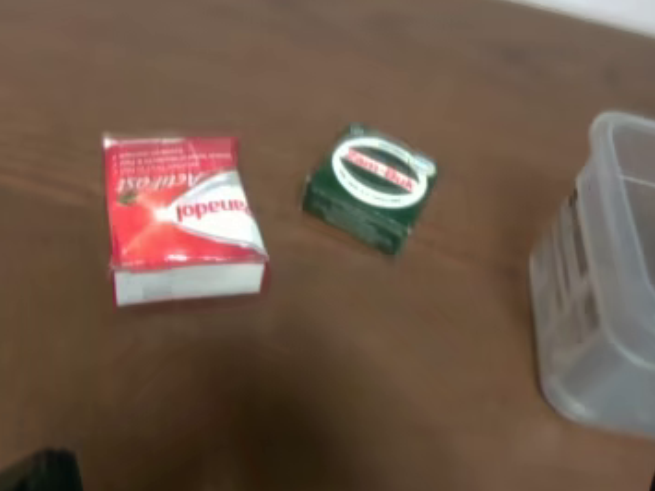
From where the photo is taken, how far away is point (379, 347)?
296mm

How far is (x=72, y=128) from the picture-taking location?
0.351 metres

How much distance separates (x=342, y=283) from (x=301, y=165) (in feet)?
0.290

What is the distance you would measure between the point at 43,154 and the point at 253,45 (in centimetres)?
17.3

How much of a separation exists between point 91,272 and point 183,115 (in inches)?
5.03

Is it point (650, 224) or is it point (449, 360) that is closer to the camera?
point (449, 360)

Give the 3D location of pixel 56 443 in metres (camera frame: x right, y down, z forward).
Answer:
(-0.108, 0.079, 0.240)

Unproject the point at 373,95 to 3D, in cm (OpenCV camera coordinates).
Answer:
(3.3, -10.6, 42.7)

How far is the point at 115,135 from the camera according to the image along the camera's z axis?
354mm

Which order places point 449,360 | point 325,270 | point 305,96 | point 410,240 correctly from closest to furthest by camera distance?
point 449,360 → point 325,270 → point 410,240 → point 305,96

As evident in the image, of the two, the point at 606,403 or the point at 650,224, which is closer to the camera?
the point at 606,403

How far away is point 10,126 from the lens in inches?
13.50

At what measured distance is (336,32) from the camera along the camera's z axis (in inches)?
18.50

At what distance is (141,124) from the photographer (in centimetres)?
36.4

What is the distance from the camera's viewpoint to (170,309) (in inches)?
11.36

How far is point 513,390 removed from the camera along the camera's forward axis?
29.5 centimetres

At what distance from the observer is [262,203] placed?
34.2 cm

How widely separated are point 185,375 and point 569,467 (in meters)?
0.183

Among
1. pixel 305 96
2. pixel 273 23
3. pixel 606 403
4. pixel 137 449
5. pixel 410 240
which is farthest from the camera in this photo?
pixel 273 23

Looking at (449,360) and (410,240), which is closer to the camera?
(449,360)

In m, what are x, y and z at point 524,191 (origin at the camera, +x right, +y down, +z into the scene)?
(0.131, -0.036, 0.394)

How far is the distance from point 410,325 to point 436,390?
0.121 feet

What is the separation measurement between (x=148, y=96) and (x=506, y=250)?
0.240m
